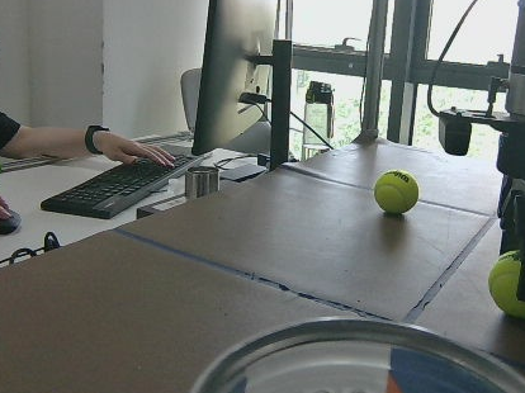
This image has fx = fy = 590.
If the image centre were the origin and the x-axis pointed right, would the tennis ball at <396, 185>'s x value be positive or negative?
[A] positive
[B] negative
[A] positive
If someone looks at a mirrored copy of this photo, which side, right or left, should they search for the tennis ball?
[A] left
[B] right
[A] left
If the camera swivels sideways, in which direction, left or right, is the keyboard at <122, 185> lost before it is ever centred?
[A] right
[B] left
[A] right
